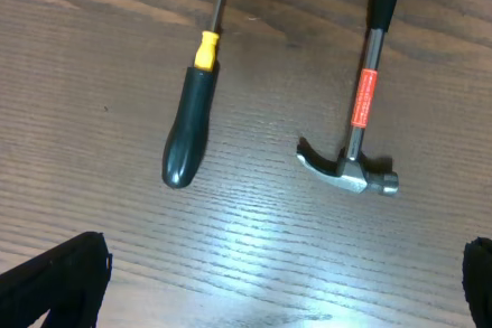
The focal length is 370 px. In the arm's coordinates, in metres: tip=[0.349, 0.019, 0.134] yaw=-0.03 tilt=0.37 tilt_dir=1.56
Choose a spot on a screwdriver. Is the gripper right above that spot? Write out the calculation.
Screwdriver: at (186, 142)
Going straight down, the gripper lands at: (288, 158)
Gap right in the image ≈ -0.062 m
Gap up in the image ≈ 0.012 m
Image right, in the arm's axes = (cos(yaw), sin(yaw)) = (cos(-0.03), sin(-0.03)) = (1.000, -0.030)
Image up, in the arm's axes = (-sin(yaw), cos(yaw)) = (0.030, 1.000)
Move = gap right × image right + gap up × image up = -0.062 × (1.000, -0.030) + 0.012 × (0.030, 1.000) = (-0.062, 0.014) m
New position = tip + move = (0.349, 0.019) + (-0.062, 0.014) = (0.287, 0.033) m
Length of the move = √((-0.062)² + 0.014²) = 0.064 m
Lined up (within 0.02 m)? 0.064 ≥ 0.02, so no
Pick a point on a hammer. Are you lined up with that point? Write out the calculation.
Hammer: at (345, 175)
Going straight down, the gripper lands at: (288, 158)
Gap right in the image ≈ 0.036 m
Gap up in the image ≈ -0.008 m
Image right, in the arm's axes = (cos(yaw), sin(yaw)) = (cos(-0.03), sin(-0.03)) = (1.000, -0.030)
Image up, in the arm's axes = (-sin(yaw), cos(yaw)) = (0.030, 1.000)
Move = gap right × image right + gap up × image up = 0.036 × (1.000, -0.030) + (-0.008) × (0.030, 1.000) = (0.036, -0.009) m
New position = tip + move = (0.349, 0.019) + (0.036, -0.009) = (0.385, 0.010) m
Length of the move = √(0.036² + (-0.009)²) = 0.037 m
Lined up (within 0.02 m)? 0.037 ≥ 0.02, so no
